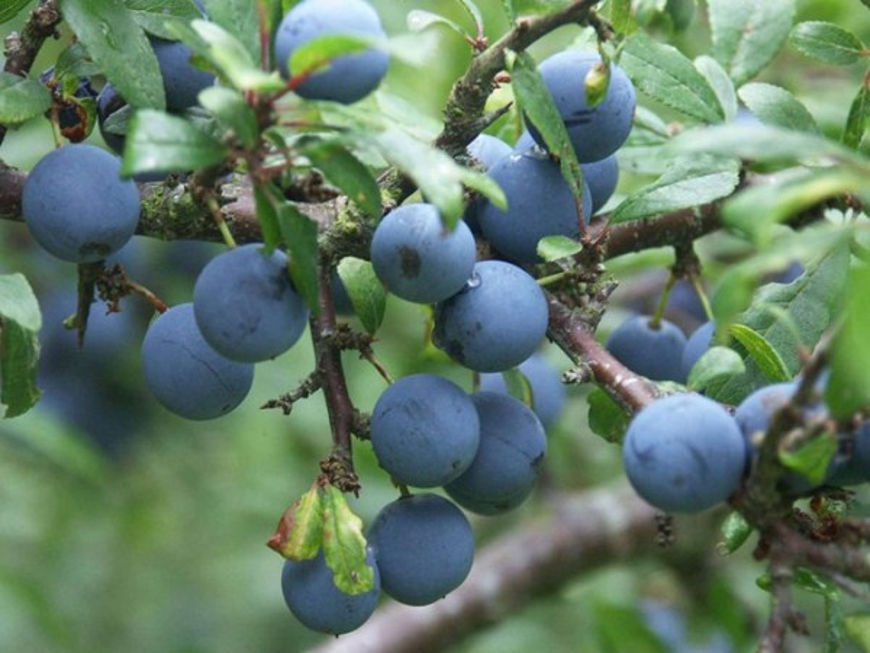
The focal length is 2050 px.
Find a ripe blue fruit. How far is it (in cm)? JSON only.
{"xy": [500, 456], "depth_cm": 22.7}
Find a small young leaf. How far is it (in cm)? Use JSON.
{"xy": [682, 187], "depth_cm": 23.2}
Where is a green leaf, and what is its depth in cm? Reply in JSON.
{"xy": [761, 144], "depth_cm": 18.2}
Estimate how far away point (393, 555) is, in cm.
22.8
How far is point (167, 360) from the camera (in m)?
0.23
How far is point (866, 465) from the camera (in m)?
0.20
